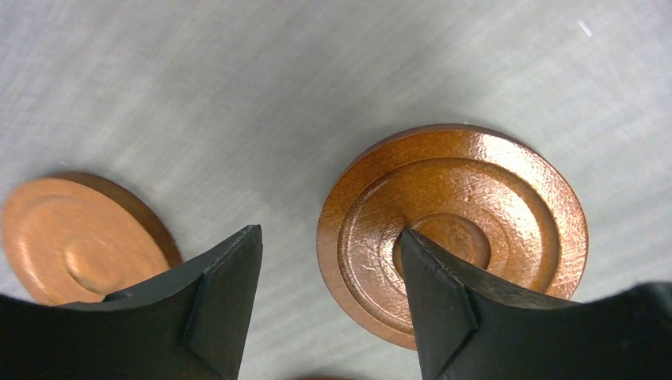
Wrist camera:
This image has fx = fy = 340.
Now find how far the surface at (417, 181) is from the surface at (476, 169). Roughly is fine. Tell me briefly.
~2 cm

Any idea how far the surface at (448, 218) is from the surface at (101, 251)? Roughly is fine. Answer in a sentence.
It's about 18 cm.

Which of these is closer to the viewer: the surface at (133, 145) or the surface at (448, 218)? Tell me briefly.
Closer: the surface at (448, 218)

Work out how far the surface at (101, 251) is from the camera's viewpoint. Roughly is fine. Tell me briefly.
Somewhere near 19 cm.

